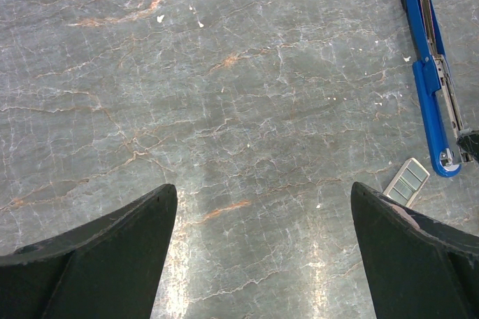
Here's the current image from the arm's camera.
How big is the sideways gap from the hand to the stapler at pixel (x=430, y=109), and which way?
Right by 209 millimetres.
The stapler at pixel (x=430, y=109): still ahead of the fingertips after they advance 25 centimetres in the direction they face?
No.
